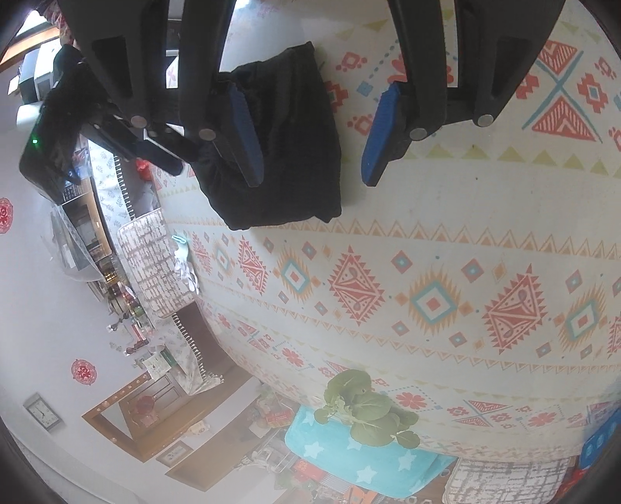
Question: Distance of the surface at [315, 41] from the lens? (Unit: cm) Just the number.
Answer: 16.6

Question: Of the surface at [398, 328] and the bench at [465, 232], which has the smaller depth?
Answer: bench at [465, 232]

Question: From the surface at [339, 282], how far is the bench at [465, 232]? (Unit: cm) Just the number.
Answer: 15.3

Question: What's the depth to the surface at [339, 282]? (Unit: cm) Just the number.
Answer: 27.6

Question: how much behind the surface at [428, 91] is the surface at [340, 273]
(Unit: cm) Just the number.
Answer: 21.4

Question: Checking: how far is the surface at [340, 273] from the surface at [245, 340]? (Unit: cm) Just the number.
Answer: 40.6

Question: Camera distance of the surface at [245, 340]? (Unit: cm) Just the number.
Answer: 55.2

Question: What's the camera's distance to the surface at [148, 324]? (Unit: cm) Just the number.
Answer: 125.3

